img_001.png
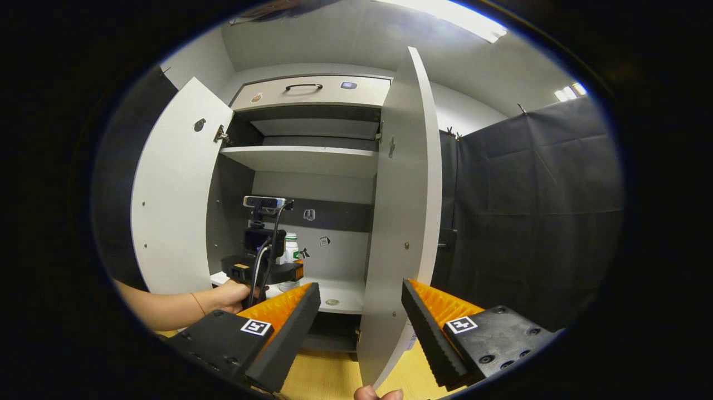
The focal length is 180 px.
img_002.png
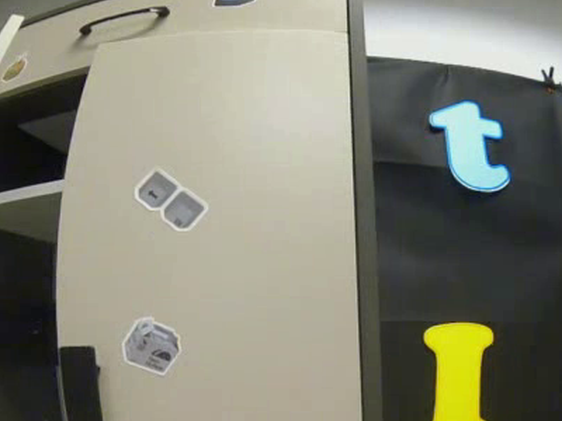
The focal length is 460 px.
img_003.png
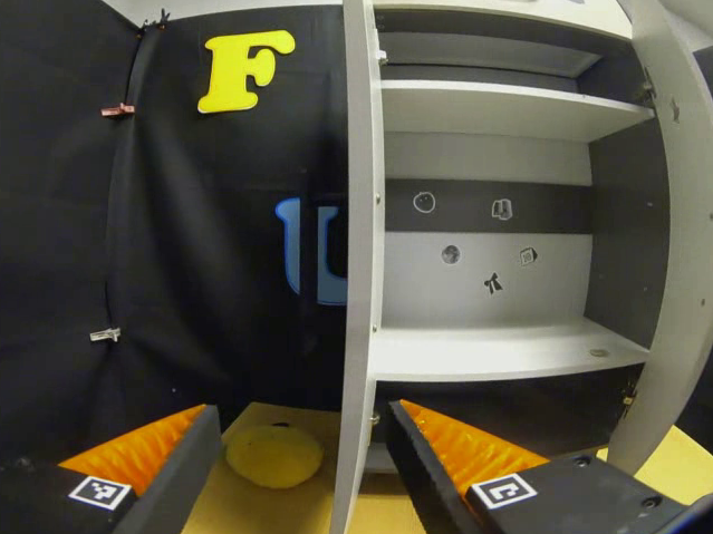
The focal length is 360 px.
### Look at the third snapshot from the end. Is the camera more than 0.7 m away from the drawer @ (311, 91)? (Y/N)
N.

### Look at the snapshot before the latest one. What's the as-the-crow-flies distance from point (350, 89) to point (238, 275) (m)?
Looks like 0.226 m.

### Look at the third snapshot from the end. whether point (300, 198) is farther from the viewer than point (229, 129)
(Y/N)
Y.

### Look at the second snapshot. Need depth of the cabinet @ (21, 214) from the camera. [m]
That's 0.531 m.

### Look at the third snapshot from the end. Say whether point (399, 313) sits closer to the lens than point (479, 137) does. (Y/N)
Y.

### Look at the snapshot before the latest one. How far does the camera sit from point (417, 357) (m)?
I'd estimate 0.970 m.

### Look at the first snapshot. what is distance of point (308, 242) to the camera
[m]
Its depth is about 0.684 m.

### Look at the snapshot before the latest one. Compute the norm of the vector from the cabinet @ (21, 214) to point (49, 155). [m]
Roughly 0.240 m in a straight line.

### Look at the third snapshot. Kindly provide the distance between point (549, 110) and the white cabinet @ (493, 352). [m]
Roughly 0.470 m.

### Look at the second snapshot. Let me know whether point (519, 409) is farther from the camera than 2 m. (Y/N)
N.

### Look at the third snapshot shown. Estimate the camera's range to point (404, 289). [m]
Maybe 0.754 m.

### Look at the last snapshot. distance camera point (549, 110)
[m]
It's roughly 0.487 m from the lens.

